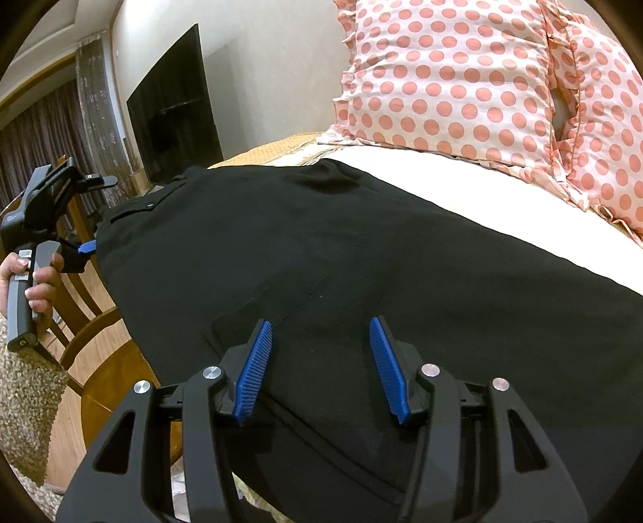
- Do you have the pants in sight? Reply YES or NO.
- YES
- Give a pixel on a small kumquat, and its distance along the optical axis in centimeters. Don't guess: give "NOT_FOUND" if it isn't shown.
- NOT_FOUND
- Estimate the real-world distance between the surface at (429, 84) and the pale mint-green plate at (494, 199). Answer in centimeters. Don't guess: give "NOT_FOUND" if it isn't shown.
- NOT_FOUND
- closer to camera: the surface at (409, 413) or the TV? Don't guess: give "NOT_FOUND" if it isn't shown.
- the surface at (409, 413)
